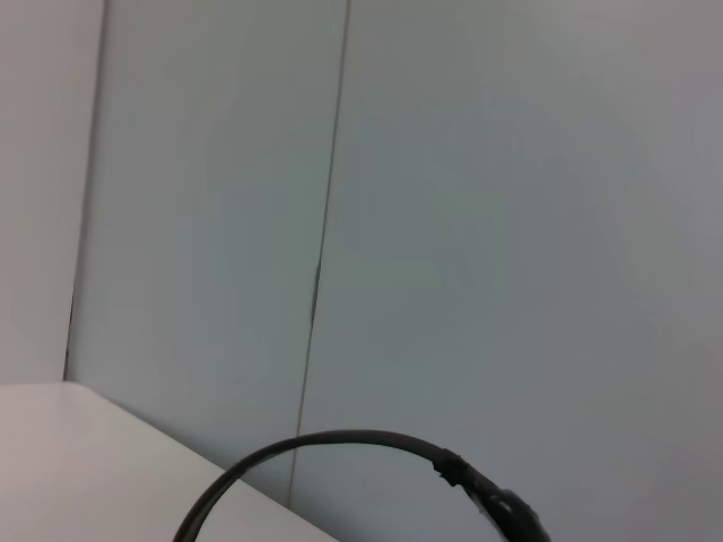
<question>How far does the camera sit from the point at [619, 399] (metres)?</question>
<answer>roughly 0.380 m</answer>
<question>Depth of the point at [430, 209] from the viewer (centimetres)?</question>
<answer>roughly 47.5 cm</answer>
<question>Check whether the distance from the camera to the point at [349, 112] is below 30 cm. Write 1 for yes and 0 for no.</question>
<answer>0</answer>
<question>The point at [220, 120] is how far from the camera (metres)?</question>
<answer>roughly 0.635 m</answer>
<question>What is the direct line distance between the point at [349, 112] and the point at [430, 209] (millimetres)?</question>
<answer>roughly 112 mm</answer>
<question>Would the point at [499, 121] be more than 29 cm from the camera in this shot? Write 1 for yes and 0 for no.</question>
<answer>1</answer>
